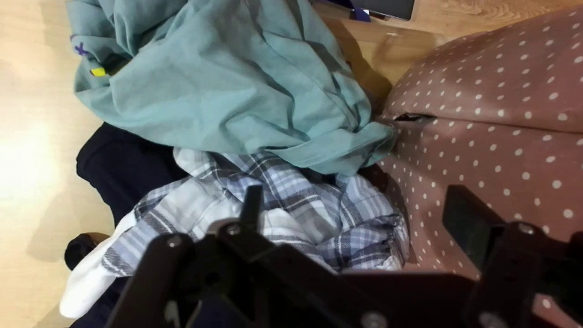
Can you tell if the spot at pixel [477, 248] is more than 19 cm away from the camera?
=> No.
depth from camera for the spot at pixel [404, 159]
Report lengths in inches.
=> 13.0
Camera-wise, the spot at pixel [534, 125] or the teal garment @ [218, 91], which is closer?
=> spot at pixel [534, 125]
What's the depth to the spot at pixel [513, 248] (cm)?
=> 9.8
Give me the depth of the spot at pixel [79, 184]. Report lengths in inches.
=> 14.7
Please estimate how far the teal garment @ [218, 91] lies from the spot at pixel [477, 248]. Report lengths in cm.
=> 22.7
